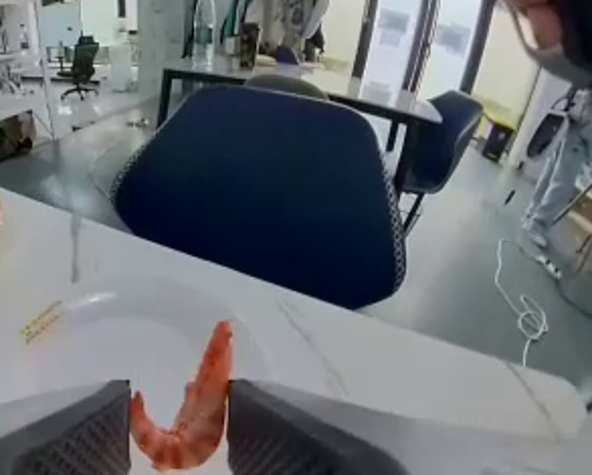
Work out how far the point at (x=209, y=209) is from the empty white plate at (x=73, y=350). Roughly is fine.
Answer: 12 inches
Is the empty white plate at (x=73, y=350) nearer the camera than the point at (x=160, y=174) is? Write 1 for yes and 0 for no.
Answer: 1
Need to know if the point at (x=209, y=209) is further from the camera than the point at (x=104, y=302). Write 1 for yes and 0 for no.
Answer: 1
